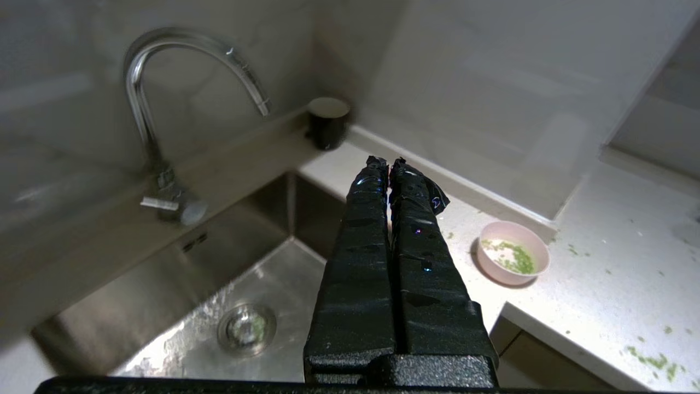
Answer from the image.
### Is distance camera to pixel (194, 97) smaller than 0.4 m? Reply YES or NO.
NO

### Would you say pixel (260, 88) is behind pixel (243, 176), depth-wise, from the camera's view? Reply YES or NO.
NO

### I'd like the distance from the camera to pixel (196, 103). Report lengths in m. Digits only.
0.649

